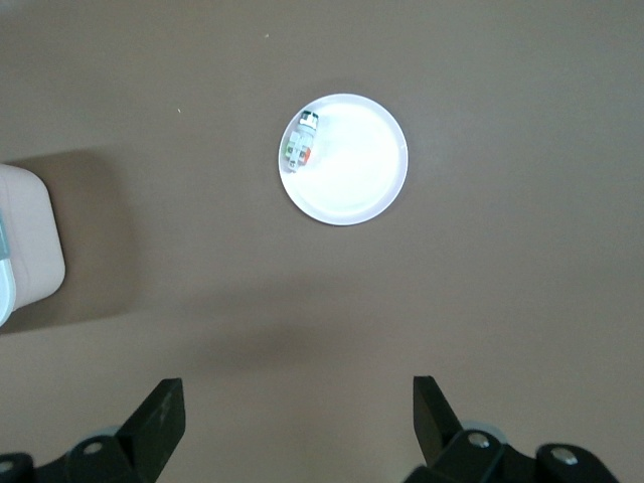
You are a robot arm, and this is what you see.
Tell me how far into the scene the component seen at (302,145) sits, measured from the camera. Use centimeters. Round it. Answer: approximately 54cm
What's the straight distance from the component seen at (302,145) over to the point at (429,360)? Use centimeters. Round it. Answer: approximately 37cm
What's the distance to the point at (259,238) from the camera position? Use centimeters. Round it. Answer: approximately 58cm
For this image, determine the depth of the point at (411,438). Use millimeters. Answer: approximately 607mm
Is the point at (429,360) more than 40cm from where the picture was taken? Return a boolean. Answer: true
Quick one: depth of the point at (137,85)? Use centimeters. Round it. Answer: approximately 57cm
